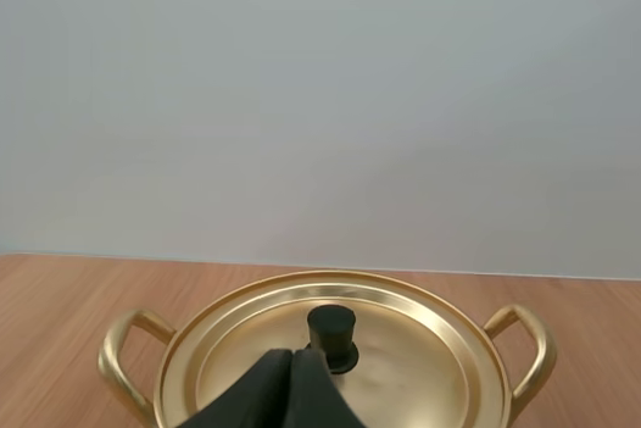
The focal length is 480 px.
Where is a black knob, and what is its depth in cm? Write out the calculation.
Location: (332, 332)
Edge pixels: (329, 305), (336, 373)
Size in pixels = √((336 − 329)² + (373 − 305)²) = 68 px
Physical size ≈ 3.2 cm
Distance = focal length × physical size / size in pixels = 480 × 3.2 / 68 = 22.6 cm
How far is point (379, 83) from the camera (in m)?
0.36
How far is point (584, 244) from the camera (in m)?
0.43
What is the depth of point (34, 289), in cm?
39.7
